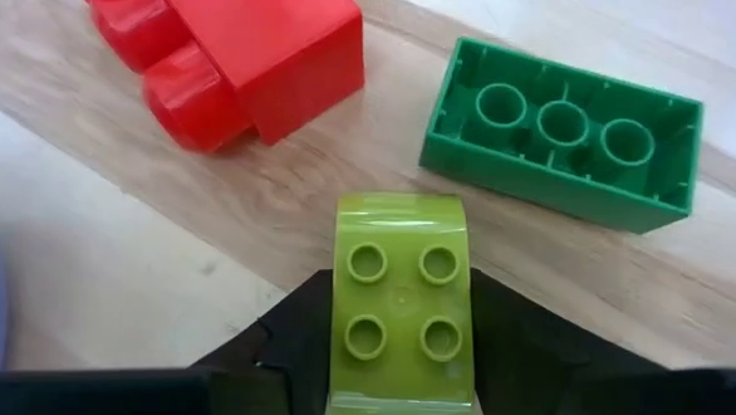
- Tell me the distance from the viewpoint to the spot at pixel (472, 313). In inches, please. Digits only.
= 3.5
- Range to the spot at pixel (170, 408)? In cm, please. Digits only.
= 3.5
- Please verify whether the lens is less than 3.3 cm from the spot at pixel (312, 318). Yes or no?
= no
